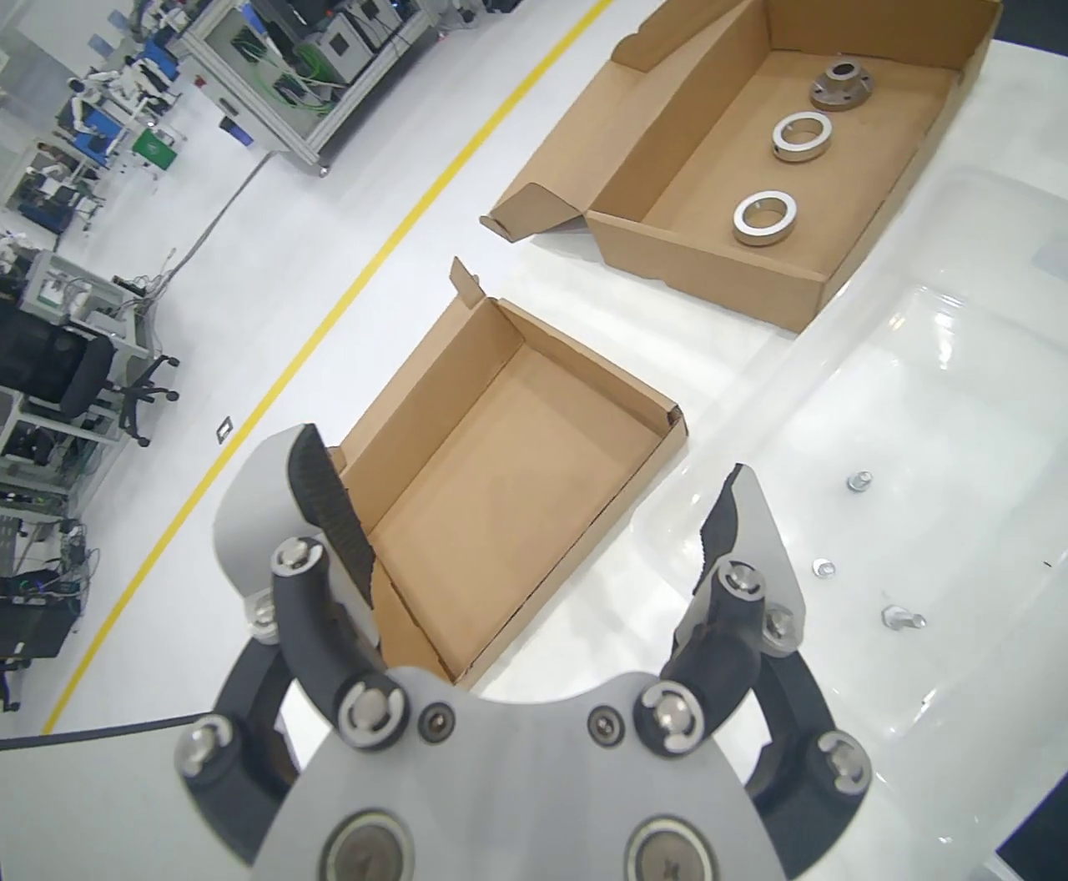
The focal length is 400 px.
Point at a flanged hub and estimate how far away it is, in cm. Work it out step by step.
Pixel: (842, 85)
Endpoints: (819, 109), (863, 69)
Size in the image = √((863 - 819)² + (109 - 69)²) = 59 px
Physical size ≈ 5.0 cm
Depth = focal length · physical size / size in the image = 400 · 5.0 / 59 = 33.9 cm
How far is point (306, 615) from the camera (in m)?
0.074
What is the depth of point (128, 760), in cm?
47.3
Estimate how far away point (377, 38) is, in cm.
223.2
